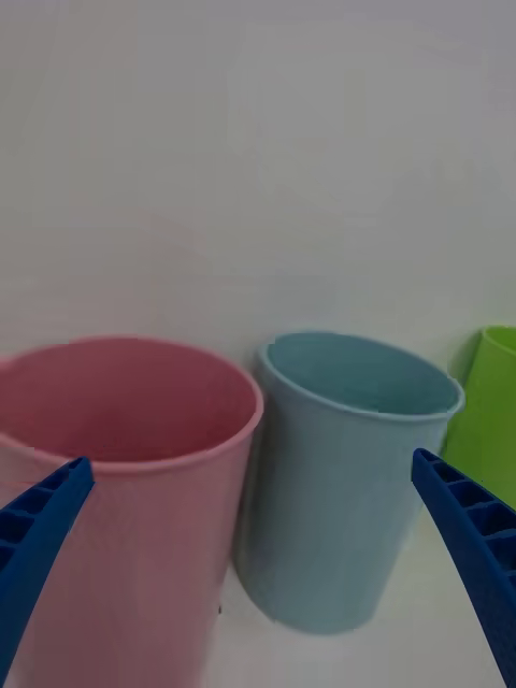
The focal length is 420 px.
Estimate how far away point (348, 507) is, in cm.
31.0
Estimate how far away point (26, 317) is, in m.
0.304
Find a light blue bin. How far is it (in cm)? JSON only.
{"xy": [348, 474], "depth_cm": 29.9}
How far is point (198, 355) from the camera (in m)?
0.331
